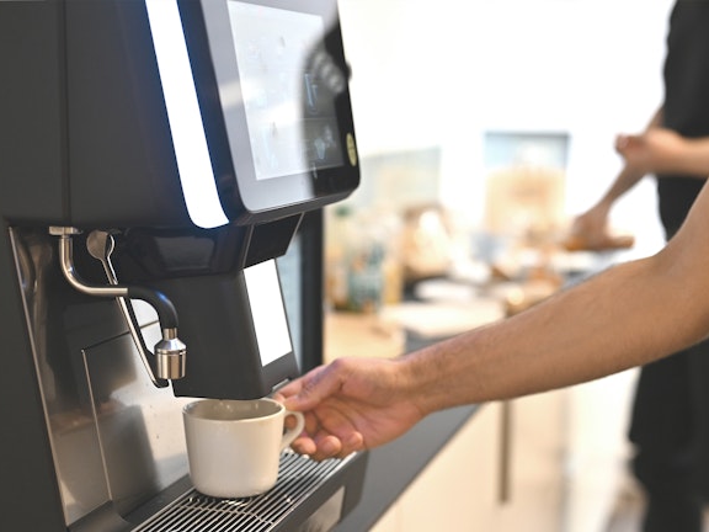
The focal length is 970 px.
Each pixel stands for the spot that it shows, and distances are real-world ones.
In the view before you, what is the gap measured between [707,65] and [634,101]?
1421mm

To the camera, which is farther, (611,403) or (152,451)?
(611,403)

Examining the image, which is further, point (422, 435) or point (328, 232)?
point (328, 232)

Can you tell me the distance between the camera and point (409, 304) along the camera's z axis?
230 centimetres

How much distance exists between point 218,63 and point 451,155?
8.31 ft

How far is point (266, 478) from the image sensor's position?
0.90 metres

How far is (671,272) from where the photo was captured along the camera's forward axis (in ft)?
3.34

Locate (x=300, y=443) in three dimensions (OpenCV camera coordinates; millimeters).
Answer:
(-54, 179, 979)

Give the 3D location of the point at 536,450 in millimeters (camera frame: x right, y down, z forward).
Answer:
(395, 400, 2101)

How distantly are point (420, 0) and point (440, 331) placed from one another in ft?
2.89

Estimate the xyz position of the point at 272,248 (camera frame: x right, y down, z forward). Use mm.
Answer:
(-70, -15, 841)

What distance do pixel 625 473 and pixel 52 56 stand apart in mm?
2894

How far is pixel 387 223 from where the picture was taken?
7.55 ft

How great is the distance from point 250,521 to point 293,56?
403mm

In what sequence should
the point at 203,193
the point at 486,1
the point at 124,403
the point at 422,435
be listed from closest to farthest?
1. the point at 203,193
2. the point at 124,403
3. the point at 422,435
4. the point at 486,1

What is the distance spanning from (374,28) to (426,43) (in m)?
0.52

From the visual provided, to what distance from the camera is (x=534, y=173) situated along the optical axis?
3.04 meters

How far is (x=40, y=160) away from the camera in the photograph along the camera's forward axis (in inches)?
28.5

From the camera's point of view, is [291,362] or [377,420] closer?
[291,362]

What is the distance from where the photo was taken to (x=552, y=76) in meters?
3.47

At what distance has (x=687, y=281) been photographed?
3.29ft

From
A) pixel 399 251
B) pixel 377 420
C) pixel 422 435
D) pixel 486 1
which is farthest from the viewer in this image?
pixel 486 1

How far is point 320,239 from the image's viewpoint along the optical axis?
1366 mm
